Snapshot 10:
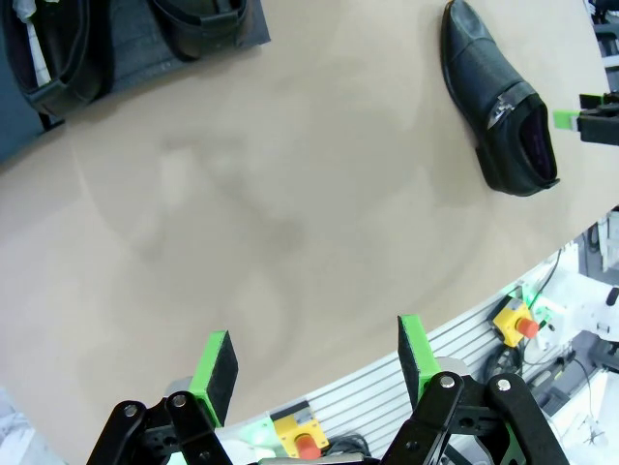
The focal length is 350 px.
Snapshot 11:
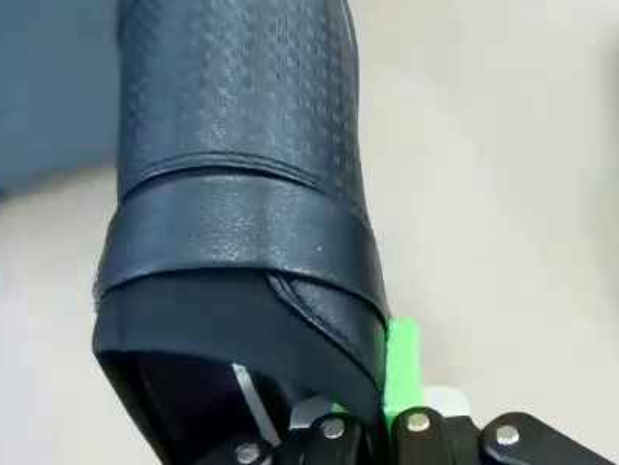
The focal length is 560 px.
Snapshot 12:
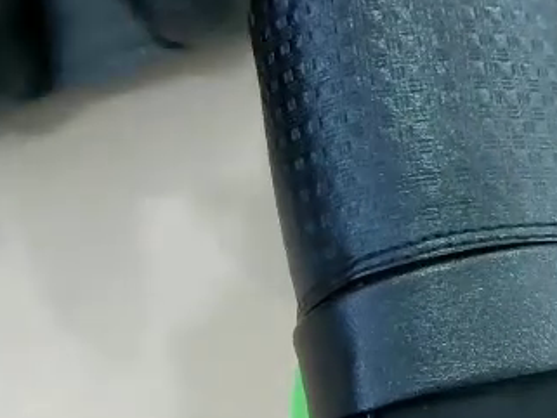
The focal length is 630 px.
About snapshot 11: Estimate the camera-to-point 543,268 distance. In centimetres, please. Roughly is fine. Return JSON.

{"result_cm": 43}

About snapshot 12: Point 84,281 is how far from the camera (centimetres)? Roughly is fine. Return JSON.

{"result_cm": 39}

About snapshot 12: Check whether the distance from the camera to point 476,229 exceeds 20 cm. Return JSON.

{"result": false}

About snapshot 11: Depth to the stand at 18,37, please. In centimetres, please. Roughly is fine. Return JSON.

{"result_cm": 36}

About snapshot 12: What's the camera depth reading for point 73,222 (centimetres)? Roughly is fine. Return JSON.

{"result_cm": 40}

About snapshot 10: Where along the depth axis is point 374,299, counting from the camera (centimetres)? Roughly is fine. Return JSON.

{"result_cm": 42}

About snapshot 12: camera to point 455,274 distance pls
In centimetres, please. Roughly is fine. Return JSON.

{"result_cm": 9}

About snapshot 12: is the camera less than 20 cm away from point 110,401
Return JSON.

{"result": false}

